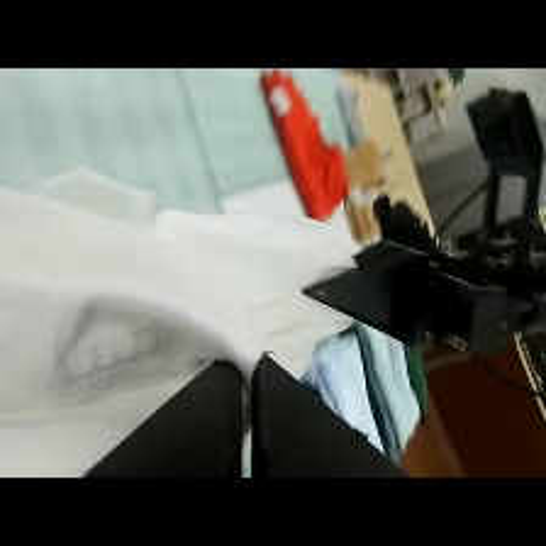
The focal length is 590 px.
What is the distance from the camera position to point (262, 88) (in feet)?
4.00

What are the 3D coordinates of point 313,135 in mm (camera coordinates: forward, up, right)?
(1376, 347, 138)

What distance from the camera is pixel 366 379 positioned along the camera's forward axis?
1218 mm

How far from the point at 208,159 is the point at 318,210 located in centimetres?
41.8

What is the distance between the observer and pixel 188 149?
0.85 m

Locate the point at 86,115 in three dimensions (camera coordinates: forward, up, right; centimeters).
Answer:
(65.5, 18.7, -18.8)

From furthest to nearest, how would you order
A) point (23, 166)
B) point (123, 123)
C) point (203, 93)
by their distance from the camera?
point (203, 93) → point (123, 123) → point (23, 166)

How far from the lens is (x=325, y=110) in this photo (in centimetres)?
164.1

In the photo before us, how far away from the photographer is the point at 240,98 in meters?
1.09

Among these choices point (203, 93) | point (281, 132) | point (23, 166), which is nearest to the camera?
point (23, 166)

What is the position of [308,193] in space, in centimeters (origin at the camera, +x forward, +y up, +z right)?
(125.0, 19.0, 11.5)

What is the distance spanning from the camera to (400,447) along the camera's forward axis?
4.175ft

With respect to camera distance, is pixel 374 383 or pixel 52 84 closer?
pixel 52 84

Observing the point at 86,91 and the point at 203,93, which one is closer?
the point at 86,91

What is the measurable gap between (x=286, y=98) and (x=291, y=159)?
5.28 inches

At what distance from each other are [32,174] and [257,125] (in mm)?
647

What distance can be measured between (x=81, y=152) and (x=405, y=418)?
3.377ft

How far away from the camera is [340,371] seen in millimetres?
1073

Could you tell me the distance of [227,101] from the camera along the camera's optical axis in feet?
3.40

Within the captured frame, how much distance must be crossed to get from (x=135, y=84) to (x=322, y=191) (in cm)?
64.2

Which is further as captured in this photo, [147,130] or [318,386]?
[318,386]

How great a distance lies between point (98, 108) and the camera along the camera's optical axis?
26.76 inches

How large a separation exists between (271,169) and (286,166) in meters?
0.09
